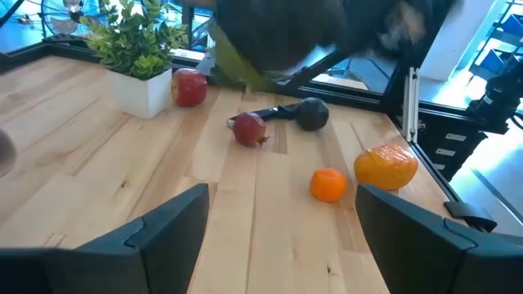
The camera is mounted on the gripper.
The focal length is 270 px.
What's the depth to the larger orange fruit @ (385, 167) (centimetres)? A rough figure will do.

33 cm.

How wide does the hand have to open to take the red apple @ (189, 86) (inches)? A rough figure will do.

2 in.

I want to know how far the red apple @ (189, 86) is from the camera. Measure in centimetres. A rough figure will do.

43 cm.

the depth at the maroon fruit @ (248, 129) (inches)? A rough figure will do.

15 in.

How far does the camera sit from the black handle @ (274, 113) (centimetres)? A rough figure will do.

47 cm.

